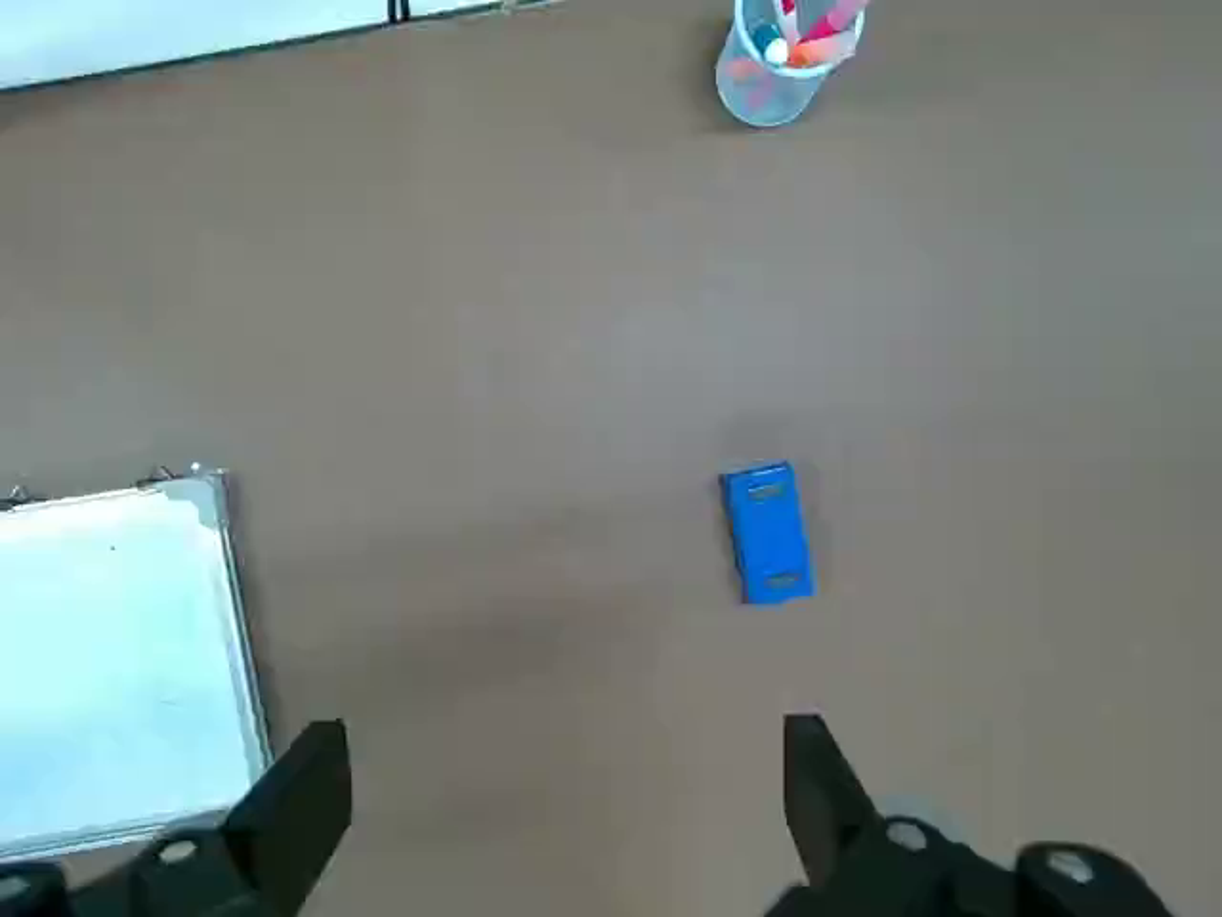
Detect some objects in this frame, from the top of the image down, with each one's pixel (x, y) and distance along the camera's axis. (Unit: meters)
marker: [766, 37], 0.527 m
marker: [839, 46], 0.509 m
clear plastic cup: [757, 92], 0.554 m
small whiteboard: [130, 709], 0.616 m

